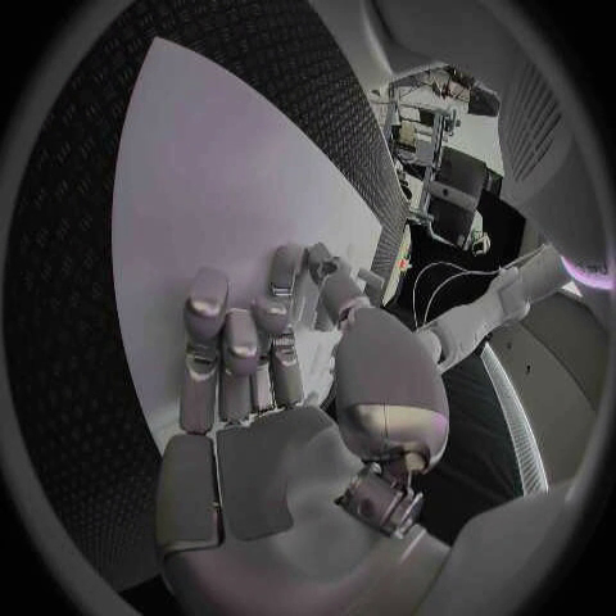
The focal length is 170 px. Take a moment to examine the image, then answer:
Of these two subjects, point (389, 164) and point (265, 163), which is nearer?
point (265, 163)

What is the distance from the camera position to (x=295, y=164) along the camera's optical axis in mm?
106

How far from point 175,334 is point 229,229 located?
0.187ft

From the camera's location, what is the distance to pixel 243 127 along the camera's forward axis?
6.9 cm

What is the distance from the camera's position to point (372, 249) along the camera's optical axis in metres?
0.316

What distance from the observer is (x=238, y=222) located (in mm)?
91

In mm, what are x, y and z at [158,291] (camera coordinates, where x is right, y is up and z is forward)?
(-72, 6, 66)

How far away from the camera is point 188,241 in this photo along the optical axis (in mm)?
72

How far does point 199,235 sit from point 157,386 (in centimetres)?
7.8

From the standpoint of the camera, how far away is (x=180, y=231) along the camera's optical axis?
6.7cm

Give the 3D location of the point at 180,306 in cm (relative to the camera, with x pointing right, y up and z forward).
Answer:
(-6.7, 0.0, 7.9)

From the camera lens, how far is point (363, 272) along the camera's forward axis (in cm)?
26.3

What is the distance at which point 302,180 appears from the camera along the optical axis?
4.57 inches

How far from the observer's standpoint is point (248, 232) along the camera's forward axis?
99 millimetres

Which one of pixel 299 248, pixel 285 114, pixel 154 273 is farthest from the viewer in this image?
pixel 299 248

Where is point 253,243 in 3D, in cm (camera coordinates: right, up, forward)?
(-3.2, 3.3, 10.5)

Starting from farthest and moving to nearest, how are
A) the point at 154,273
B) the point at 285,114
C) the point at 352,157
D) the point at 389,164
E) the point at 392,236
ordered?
the point at 392,236 → the point at 389,164 → the point at 352,157 → the point at 285,114 → the point at 154,273

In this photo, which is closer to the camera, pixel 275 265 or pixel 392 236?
pixel 275 265

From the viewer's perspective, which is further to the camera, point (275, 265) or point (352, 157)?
point (352, 157)

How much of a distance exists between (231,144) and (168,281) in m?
0.065

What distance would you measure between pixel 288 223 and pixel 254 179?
0.130ft

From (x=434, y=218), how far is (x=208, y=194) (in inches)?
53.71
